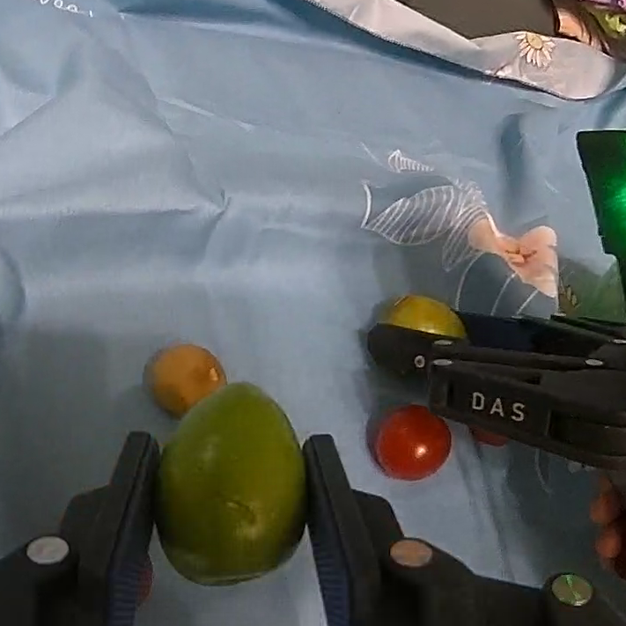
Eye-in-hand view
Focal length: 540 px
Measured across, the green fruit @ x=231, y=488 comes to three centimetres.
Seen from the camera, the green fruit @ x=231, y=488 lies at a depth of ten centimetres.
